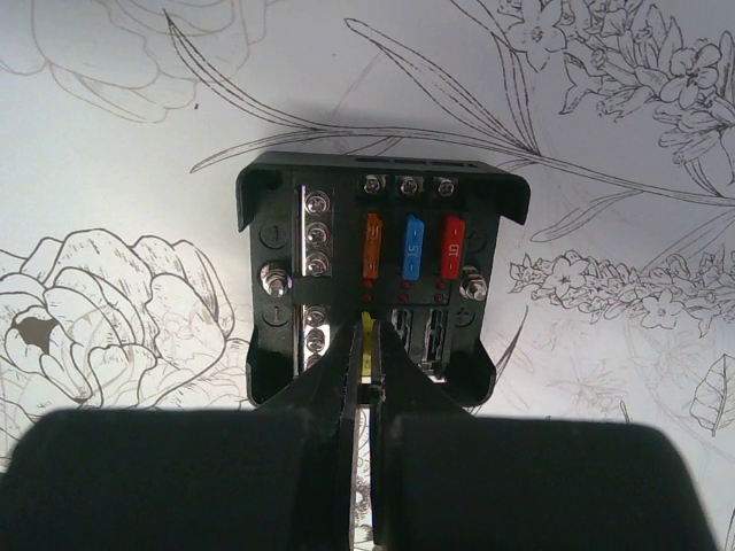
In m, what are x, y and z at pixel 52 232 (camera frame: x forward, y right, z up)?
(0.160, -0.114, 0.016)

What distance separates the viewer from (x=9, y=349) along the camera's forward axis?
0.175 meters

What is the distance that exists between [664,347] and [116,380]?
0.243 meters

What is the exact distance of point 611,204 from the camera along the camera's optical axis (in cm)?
17.8

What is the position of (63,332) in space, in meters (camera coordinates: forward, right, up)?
(0.175, -0.120, -0.021)

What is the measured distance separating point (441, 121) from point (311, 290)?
7.5cm

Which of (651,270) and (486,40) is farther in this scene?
(651,270)

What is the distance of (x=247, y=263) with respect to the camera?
172 millimetres

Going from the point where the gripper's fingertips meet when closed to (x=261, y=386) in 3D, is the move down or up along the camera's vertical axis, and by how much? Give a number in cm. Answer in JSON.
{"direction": "down", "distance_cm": 2.0}

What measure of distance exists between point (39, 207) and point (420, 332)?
141 millimetres

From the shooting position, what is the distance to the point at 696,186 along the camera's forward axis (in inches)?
7.03

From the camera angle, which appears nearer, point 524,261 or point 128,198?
point 128,198

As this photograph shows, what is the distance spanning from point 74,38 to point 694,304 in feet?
0.853

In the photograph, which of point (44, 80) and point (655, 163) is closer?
point (44, 80)

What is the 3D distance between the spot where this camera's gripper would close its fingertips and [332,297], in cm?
1.4

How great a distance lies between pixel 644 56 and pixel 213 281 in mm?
177

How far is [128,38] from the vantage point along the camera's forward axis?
0.140 m

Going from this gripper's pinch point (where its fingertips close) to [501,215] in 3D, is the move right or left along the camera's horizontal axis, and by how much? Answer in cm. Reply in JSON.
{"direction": "right", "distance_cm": 4.8}

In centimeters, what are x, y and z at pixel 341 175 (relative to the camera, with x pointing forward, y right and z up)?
(13.6, -0.9, 3.1)

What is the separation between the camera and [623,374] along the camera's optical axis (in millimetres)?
211

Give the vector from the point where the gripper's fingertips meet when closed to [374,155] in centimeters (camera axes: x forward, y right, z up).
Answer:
(1.3, 0.7, 6.2)

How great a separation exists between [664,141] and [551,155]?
4.5cm

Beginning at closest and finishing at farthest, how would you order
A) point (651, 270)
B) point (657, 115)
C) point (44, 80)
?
1. point (44, 80)
2. point (657, 115)
3. point (651, 270)

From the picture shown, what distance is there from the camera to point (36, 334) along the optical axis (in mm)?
174

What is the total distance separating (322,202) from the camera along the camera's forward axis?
0.457ft

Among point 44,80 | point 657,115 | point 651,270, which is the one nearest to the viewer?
point 44,80

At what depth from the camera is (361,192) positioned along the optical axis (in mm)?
140
